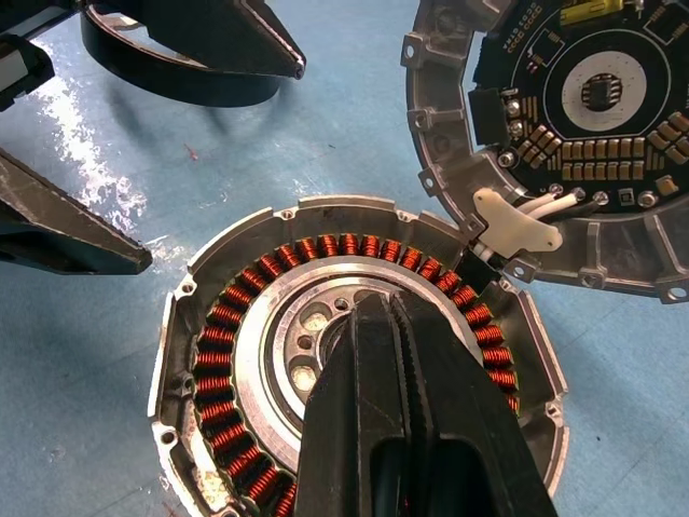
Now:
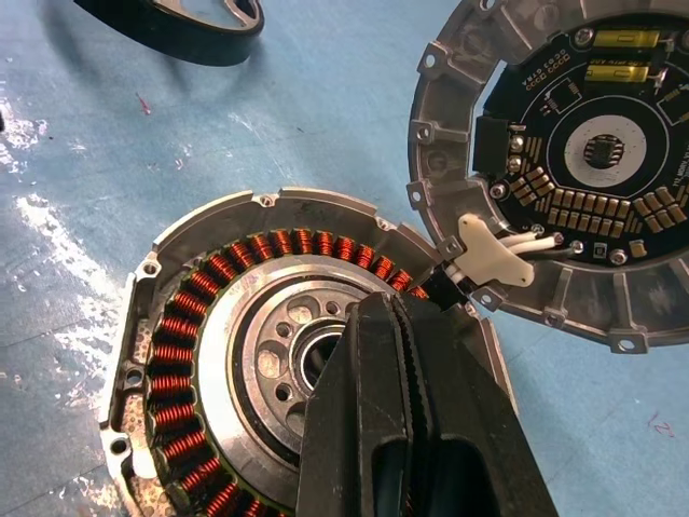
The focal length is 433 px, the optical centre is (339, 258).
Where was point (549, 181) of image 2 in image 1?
[554, 137]
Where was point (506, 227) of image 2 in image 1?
[523, 193]
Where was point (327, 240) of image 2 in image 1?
[351, 240]
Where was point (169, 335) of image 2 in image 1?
[209, 343]
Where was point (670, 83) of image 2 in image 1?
[651, 3]
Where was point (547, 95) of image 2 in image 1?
[529, 52]
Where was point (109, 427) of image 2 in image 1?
[159, 422]
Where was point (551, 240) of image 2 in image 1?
[572, 197]
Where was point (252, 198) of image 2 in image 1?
[273, 213]
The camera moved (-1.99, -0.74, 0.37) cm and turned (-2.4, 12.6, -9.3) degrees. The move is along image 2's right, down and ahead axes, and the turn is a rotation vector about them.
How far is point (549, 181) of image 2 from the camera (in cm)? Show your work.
In image 1: (554, 137)
Lens distortion: small
With the camera's turn undone = (554, 137) rotated by (2.4, -12.6, 9.3) degrees = (464, 155)
Parallax in x = 464 - 549 = -85 px
Pixels from centre = 464 - 339 = 125 px
Depth = (focal length × move right - pixels from centre × move ahead) / parallax = (433 × (-1.99) - 125 × 0.37) / (-85) = (-861.67 - 46.25) / (-85) = -907.92 / (-85) = 10.7 cm
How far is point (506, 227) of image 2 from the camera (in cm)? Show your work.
In image 1: (523, 193)
Lens distortion: small
With the camera's turn undone = (523, 193) rotated by (2.4, -12.6, 9.3) degrees = (428, 201)
Parallax in x = 428 - 506 = -78 px
Pixels from centre = 428 - 339 = 89 px
Depth = (focal length × move right - pixels from centre × move ahead) / parallax = (433 × (-1.99) - 89 × 0.37) / (-78) = (-861.67 - 32.93) / (-78) = -894.6 / (-78) = 11.5 cm
